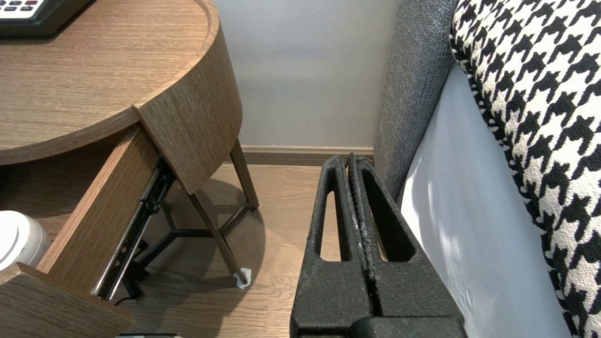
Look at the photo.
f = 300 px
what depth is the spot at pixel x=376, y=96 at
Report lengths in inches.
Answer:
about 29.4 in
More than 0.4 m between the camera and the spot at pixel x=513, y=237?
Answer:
nope
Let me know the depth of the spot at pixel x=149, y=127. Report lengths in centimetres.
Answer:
about 32.2 cm
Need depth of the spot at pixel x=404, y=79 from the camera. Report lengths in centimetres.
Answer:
about 44.0 cm
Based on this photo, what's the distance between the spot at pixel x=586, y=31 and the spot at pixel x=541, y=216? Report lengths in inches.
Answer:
about 3.4 in
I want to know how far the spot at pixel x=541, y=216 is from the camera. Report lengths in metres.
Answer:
about 0.152 m
